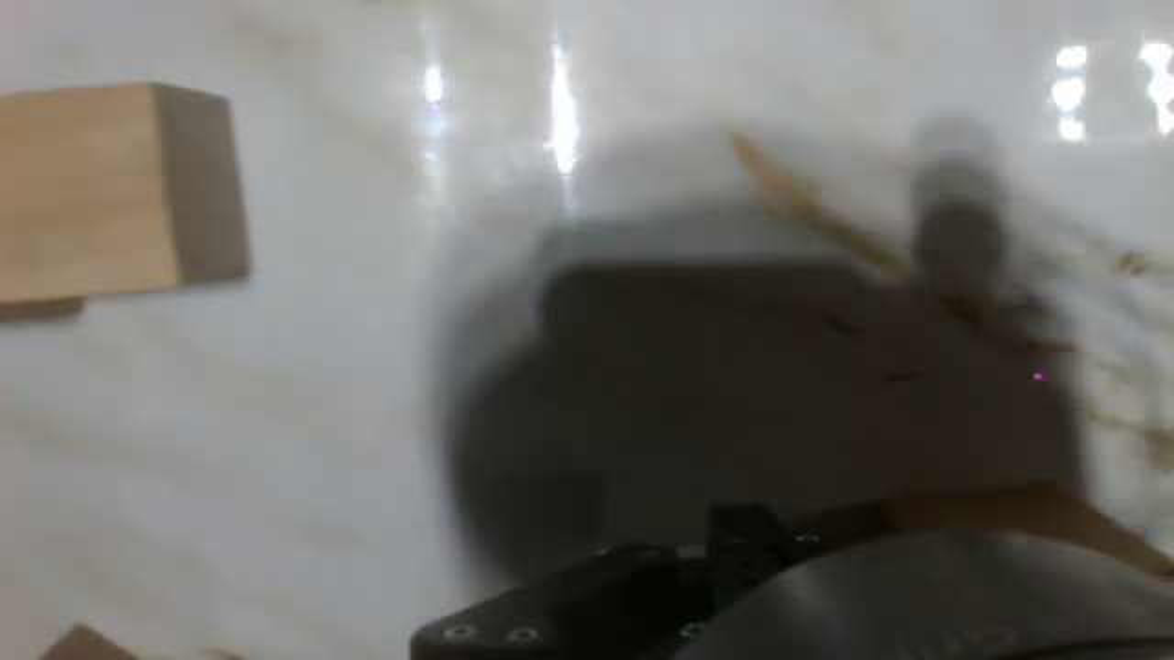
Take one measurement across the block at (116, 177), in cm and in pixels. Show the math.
Physical size ≈ 4.8 cm
Endpoints: (109, 86), (125, 293)
Size in the image = √((125 − 109)² + (293 − 86)²) = 208 px
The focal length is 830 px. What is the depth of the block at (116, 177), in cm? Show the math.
Distance from the camera = focal length × physical size ÷ size in the image = 830 × 4.8 ÷ 208 = 19.2 cm
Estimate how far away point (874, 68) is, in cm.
24.6
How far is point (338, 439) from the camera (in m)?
0.26
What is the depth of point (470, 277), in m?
0.25
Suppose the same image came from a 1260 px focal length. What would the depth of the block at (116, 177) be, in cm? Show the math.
Distance from the camera = focal length × physical size ÷ size in the image = 1260 × 4.8 ÷ 208 = 29.1 cm
